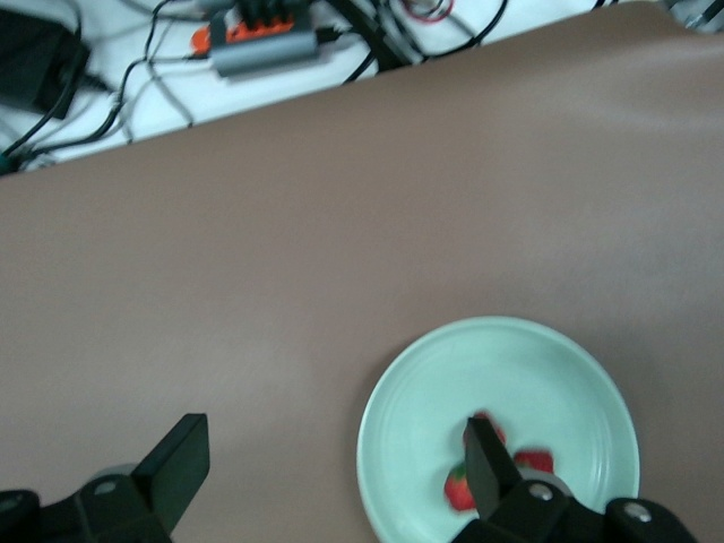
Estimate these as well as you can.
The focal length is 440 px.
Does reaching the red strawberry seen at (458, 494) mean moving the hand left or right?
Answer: right
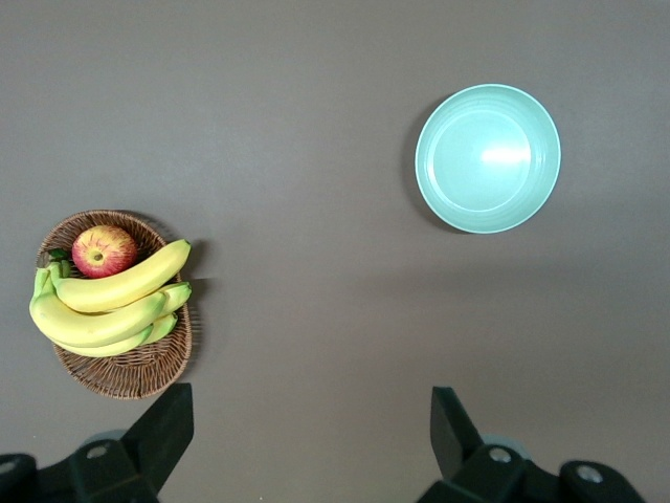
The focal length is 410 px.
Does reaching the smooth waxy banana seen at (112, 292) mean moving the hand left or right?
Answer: left
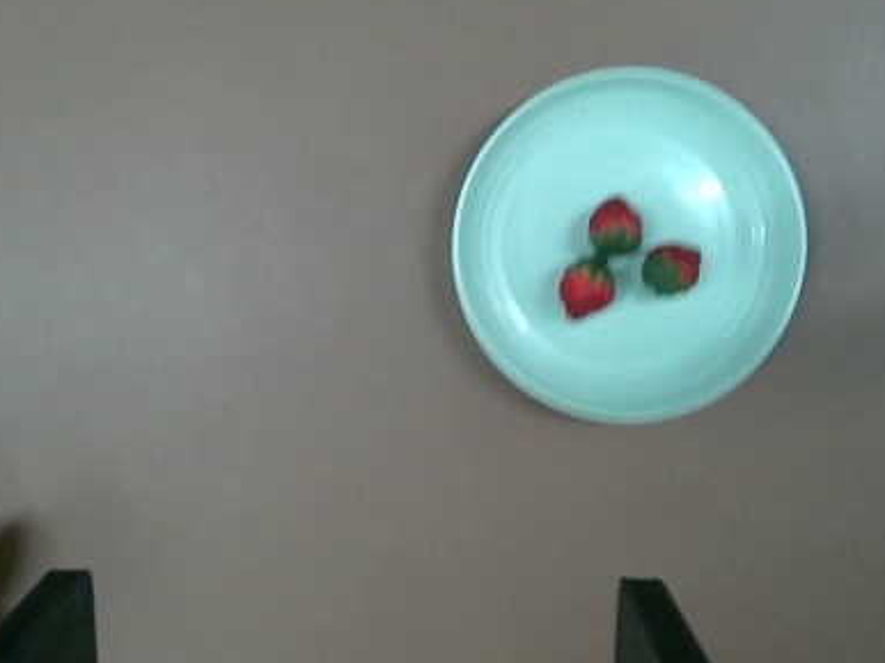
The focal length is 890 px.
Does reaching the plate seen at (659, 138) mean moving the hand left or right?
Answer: right
